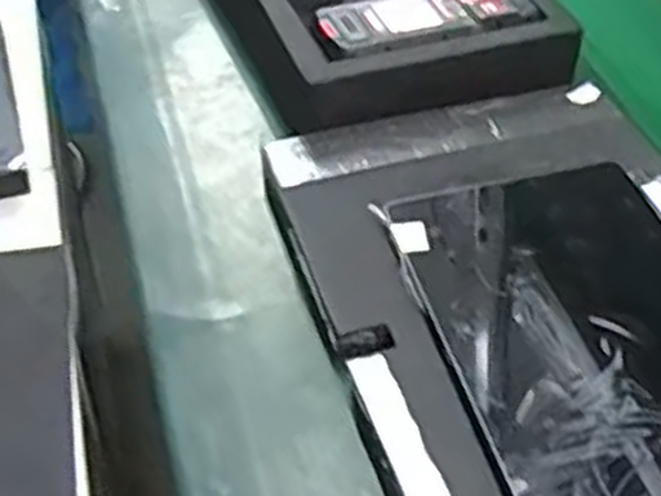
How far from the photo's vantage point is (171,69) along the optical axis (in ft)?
2.609

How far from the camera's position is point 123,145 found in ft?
2.375

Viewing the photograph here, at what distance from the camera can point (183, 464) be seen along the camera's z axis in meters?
0.524

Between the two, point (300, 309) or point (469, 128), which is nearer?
point (300, 309)

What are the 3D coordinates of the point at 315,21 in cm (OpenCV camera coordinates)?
(-0.9, -16.7, 73.2)

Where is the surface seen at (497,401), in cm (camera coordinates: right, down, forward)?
(8.8, 8.0, 51.1)

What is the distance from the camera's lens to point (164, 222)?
25.86 inches

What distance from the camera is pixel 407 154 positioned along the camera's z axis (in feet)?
2.210

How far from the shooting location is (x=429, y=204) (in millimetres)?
614

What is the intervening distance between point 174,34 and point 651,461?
0.538m

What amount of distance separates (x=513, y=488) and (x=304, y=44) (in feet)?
1.198

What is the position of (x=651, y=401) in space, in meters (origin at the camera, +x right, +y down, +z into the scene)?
(0.169, 0.081, 0.503)

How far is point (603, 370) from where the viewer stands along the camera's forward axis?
1.693 feet

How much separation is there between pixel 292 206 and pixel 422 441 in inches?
7.60

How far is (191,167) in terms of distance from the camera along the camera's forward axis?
2.296 ft

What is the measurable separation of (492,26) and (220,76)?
0.215 meters

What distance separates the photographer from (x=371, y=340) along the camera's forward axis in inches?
21.91

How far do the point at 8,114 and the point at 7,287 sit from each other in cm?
17.7

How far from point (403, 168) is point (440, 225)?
7.0 centimetres
